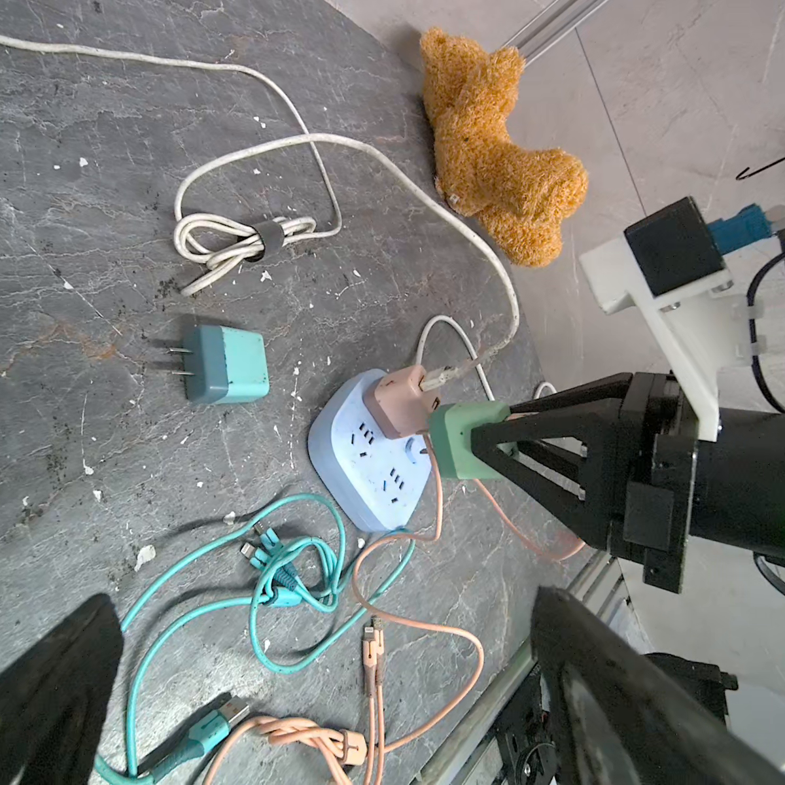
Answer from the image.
Prompt: Right or left: which way to slide the gripper toward the teal adapter at <224, 352>?
Response: left

Prompt: Tell me the sideways distance I'd have to cover to line up with the blue power strip at <372, 470>. Give it in centimetres.
Response: right 3.1

Prompt: How far forward is the teal adapter at <224, 352>, measured from the fingertips along where the gripper points (centimetres)?
Response: 17.7

